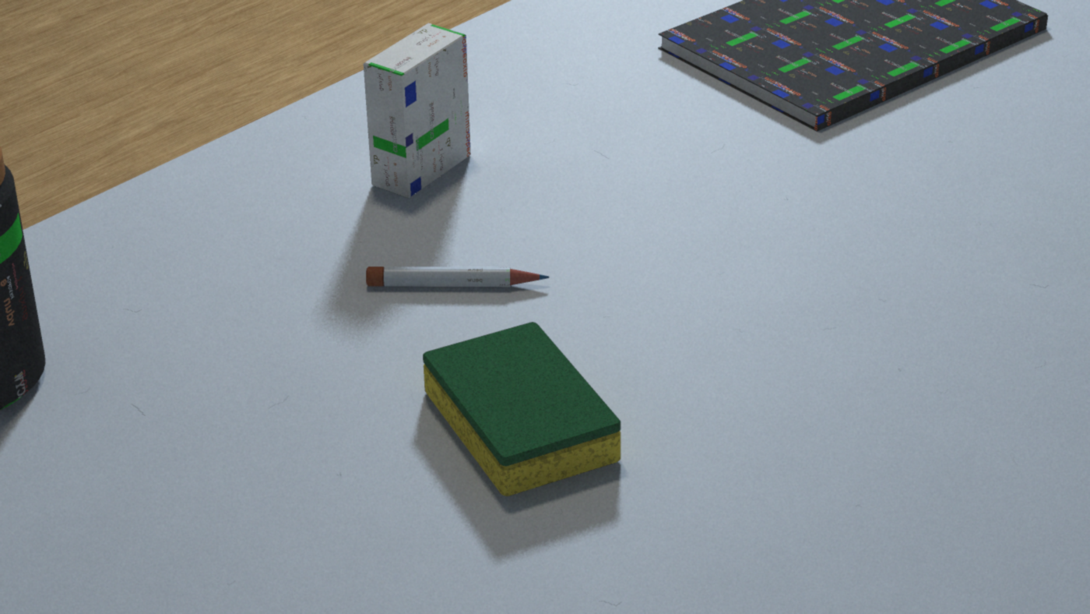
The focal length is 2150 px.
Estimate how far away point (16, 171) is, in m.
3.16
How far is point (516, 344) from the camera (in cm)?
116.9
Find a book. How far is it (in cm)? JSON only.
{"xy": [844, 48], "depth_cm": 148.5}
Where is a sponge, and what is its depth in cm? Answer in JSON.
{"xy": [522, 408], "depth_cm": 112.0}
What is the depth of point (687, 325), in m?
1.23
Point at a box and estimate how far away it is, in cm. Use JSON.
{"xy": [417, 109], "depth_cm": 132.6}
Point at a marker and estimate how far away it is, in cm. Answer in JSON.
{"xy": [448, 277], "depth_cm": 125.8}
